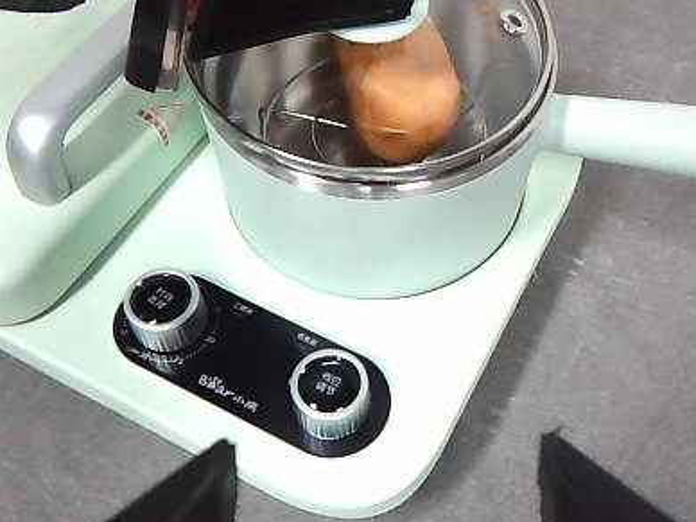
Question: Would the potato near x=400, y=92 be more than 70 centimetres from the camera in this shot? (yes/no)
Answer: no

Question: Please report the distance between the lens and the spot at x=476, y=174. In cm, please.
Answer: 31.7

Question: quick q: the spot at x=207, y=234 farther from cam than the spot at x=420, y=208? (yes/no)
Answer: yes

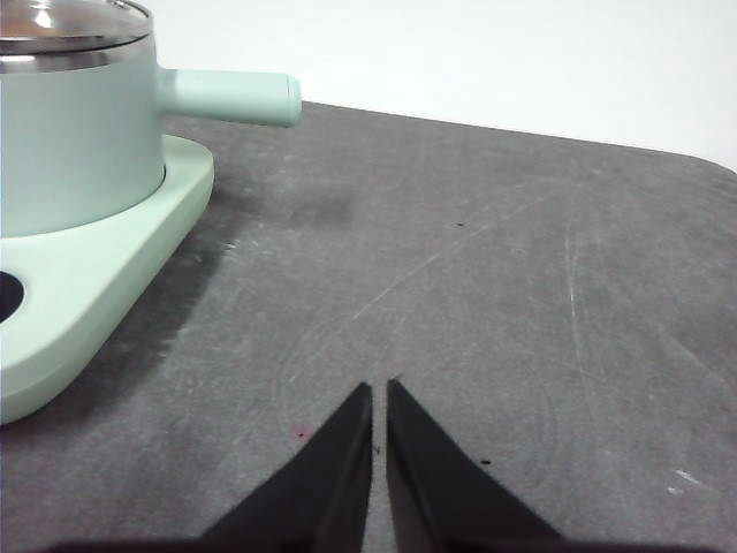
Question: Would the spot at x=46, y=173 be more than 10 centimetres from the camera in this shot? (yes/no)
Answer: yes

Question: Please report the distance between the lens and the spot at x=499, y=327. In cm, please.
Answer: 34.2

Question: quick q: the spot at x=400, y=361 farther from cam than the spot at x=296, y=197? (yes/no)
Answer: no

